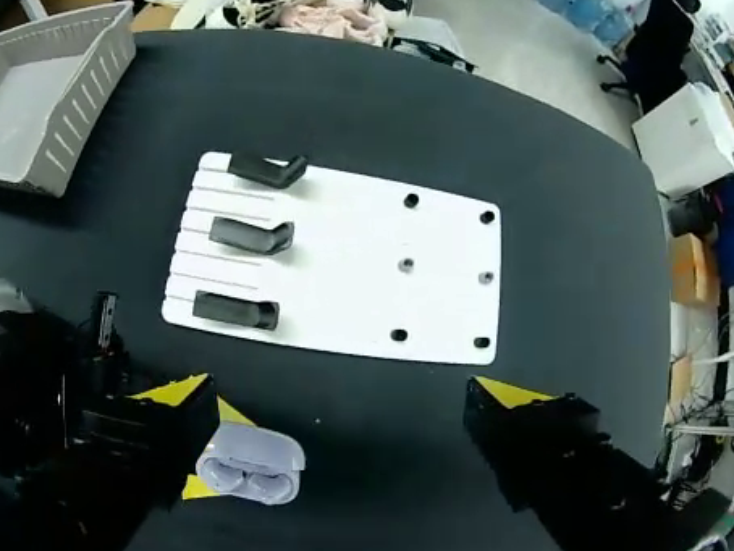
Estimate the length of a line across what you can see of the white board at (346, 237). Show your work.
Physical size ≈ 15.8 cm
Edges: (325, 349), (358, 174)
Size in pixels = √((358 - 325)² + (349 - 174)²) = 178 px
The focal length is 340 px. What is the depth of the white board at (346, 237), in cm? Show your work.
Distance = focal length × physical size / size in pixels = 340 × 15.8 / 178 = 30.2 cm
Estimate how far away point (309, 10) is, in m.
0.601
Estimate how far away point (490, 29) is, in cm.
154.8
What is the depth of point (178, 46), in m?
0.336
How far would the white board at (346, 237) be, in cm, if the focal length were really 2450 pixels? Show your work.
Distance = focal length × physical size / size in pixels = 2450 × 15.8 / 178 = 217.5 cm
